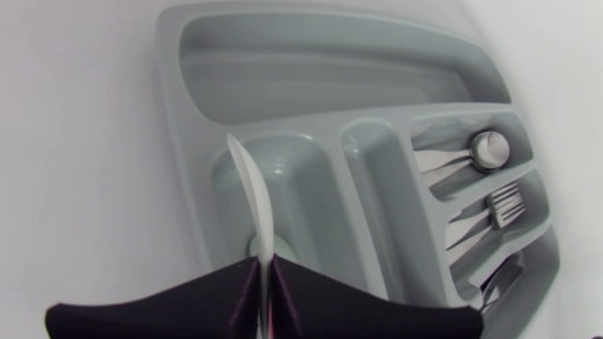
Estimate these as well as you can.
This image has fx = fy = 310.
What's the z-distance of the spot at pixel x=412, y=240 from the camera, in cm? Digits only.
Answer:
17.0
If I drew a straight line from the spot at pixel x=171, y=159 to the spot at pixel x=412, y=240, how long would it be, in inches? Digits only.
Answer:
5.7
